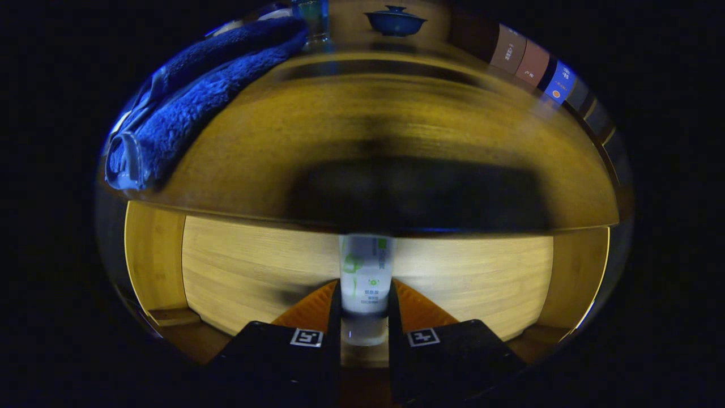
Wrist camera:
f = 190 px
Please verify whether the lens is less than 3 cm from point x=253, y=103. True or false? False.
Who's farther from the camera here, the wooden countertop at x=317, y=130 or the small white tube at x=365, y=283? small white tube
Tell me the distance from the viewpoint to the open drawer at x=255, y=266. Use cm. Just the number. 14
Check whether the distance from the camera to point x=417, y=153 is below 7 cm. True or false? True.
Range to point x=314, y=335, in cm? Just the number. 6
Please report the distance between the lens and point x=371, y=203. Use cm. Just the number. 4
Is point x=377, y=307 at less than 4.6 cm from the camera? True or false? False.
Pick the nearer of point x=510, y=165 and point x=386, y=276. point x=510, y=165
